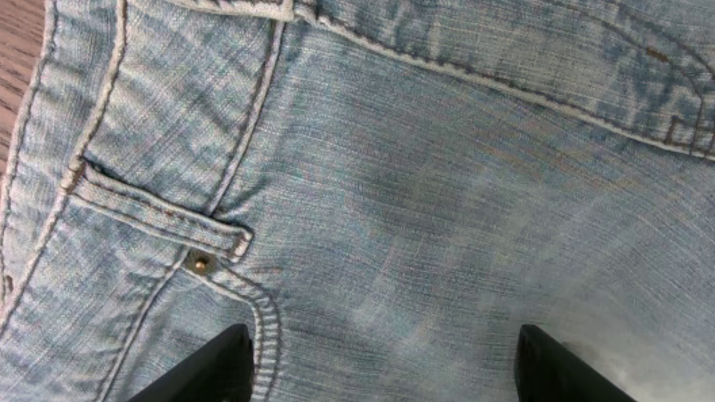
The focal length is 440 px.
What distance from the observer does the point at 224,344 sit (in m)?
0.08

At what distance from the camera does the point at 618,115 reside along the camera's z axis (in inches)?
5.93

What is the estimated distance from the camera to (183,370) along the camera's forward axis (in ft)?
0.24

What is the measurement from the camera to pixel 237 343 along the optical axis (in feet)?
0.29

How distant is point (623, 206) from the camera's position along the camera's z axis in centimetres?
16.3

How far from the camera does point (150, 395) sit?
0.222 feet

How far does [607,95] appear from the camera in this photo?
0.15 m

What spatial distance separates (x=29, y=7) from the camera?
125 millimetres

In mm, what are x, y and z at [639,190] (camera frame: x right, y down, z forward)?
(109, -4, 161)

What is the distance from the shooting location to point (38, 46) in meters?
0.13
